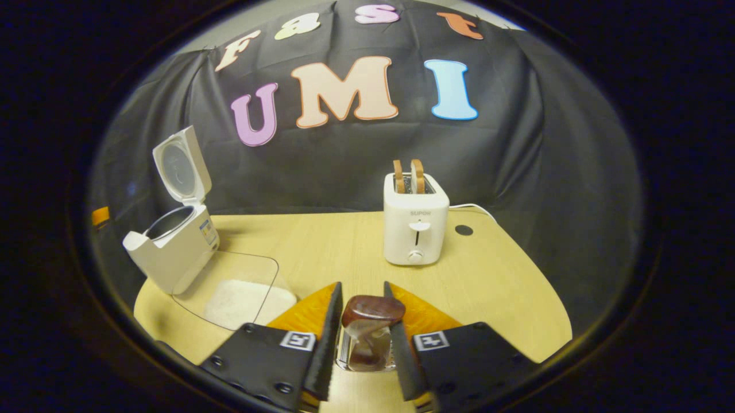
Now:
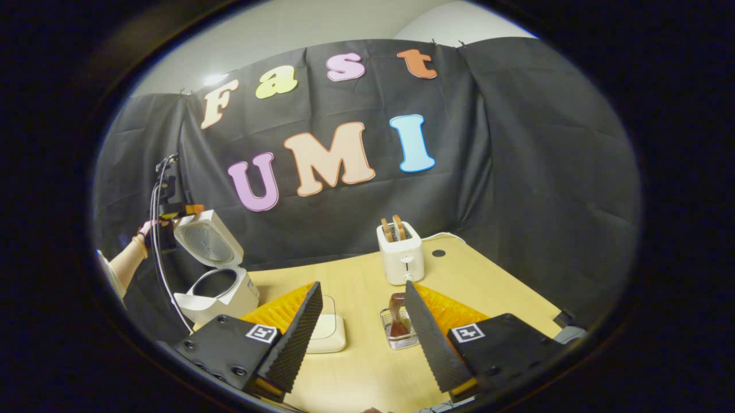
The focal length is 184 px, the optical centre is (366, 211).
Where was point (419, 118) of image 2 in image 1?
[461, 66]
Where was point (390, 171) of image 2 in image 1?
[418, 113]
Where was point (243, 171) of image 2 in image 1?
[245, 104]
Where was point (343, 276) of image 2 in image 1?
[329, 237]
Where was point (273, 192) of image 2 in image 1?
[271, 124]
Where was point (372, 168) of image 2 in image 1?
[395, 105]
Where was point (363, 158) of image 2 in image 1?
[385, 93]
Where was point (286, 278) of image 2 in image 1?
[261, 228]
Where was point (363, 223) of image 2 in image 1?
[373, 171]
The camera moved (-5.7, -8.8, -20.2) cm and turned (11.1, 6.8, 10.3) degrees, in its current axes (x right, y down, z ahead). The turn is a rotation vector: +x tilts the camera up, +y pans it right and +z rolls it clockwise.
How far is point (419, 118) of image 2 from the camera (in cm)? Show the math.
Same point in image 1: (461, 66)
Lens distortion: too large to triangulate
Estimated depth ≈ 76.5 cm
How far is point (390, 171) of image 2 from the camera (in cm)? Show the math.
Same point in image 1: (418, 113)
Lens distortion: too large to triangulate
Estimated depth ≈ 81.9 cm
